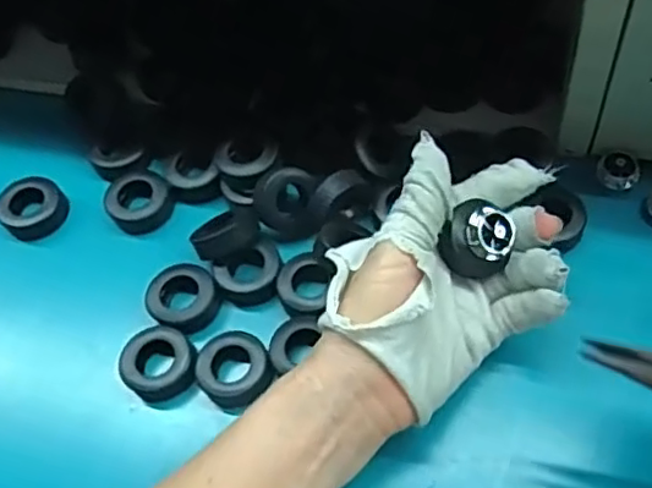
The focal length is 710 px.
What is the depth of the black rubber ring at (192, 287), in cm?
39.0
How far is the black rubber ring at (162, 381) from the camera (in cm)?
37.6
